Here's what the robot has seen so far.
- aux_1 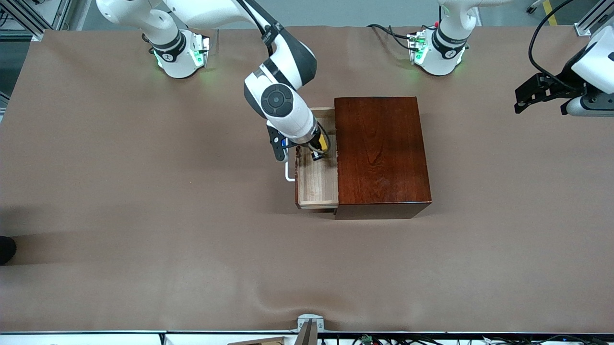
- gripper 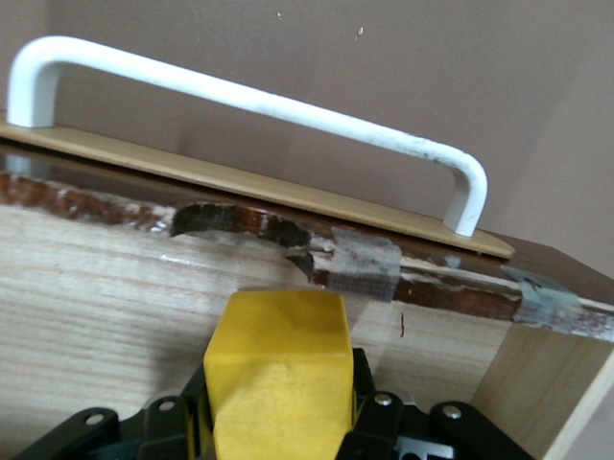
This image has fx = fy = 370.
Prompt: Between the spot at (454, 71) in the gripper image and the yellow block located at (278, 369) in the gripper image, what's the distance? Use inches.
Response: 9.4 inches

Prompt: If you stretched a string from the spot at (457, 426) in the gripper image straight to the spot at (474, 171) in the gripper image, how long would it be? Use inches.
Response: 3.3 inches

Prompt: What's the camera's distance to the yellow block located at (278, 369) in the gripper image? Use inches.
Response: 5.0 inches

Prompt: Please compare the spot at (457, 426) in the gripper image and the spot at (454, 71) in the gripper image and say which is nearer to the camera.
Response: the spot at (457, 426) in the gripper image

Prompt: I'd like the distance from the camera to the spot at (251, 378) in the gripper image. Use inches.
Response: 5.1 inches

